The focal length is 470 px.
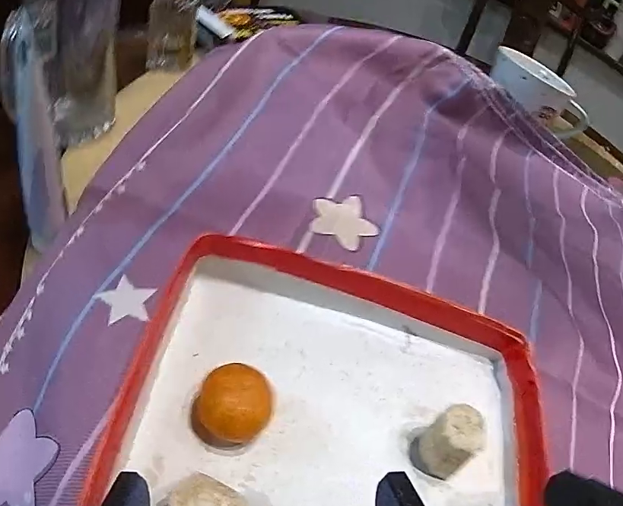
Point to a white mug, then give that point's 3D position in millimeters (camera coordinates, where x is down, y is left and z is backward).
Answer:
(536,87), at (-197, -251, -461)

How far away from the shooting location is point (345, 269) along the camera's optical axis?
0.251 meters

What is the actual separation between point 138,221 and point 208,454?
15.3 cm

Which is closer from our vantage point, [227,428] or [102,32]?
[227,428]

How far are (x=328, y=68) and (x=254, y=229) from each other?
0.194m

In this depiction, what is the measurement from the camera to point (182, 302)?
0.766ft

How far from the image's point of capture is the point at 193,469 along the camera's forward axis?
182mm

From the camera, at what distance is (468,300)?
0.310 metres

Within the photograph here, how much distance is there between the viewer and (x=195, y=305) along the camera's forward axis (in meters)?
0.244

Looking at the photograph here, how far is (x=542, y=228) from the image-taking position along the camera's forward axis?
0.409 meters

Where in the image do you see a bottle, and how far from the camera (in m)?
(175, 26), 0.473 m

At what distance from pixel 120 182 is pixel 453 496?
0.277m

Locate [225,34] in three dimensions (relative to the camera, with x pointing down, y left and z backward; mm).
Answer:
(-272, 95, -522)

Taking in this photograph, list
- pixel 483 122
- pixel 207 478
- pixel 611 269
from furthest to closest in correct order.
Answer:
pixel 483 122 > pixel 611 269 > pixel 207 478

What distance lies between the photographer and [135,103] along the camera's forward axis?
442 millimetres

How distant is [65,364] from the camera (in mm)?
205

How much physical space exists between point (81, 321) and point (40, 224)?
0.084 m

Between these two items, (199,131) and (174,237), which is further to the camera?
(199,131)

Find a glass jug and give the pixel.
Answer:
(72, 52)

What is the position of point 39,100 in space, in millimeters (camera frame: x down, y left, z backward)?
(-89, 138, -210)
